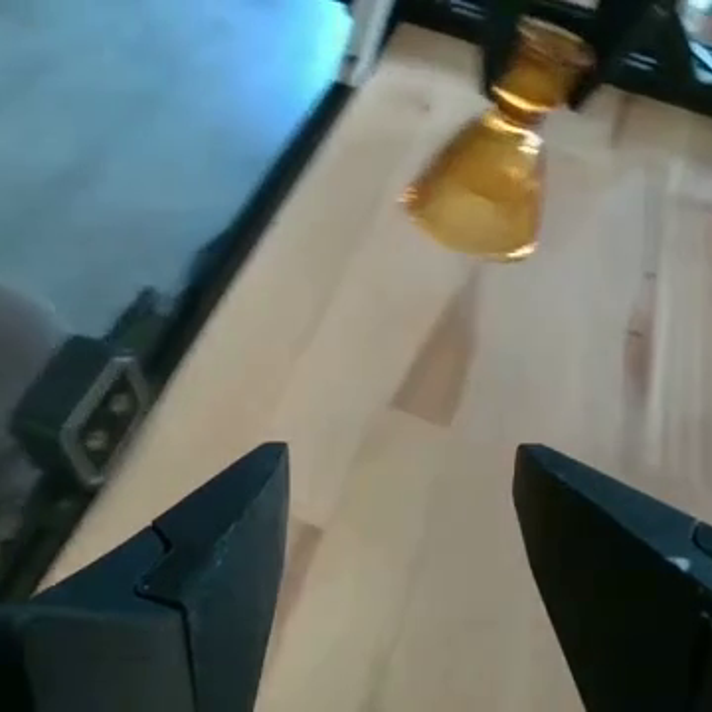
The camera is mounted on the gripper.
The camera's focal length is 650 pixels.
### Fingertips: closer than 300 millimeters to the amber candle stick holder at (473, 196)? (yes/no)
yes

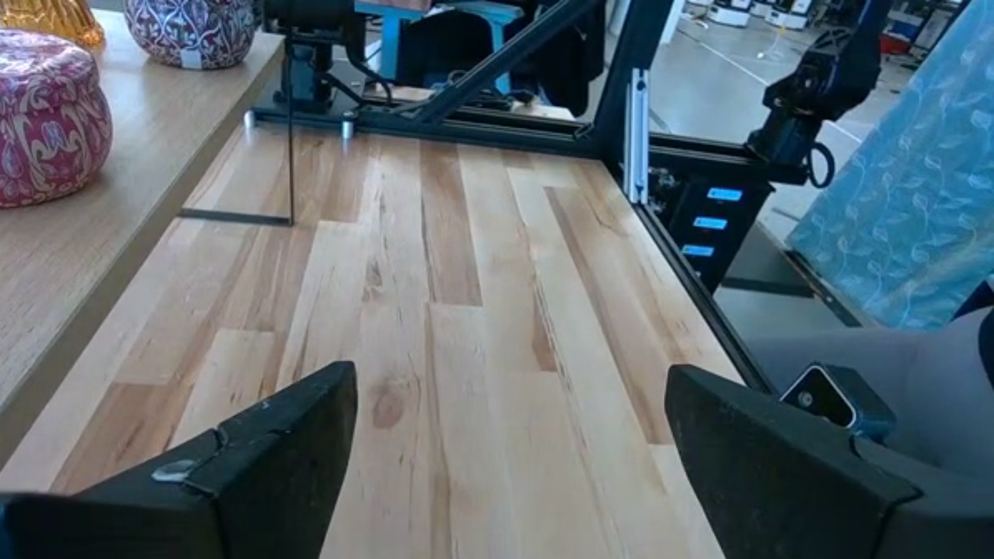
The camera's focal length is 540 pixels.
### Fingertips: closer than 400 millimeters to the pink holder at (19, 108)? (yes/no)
yes

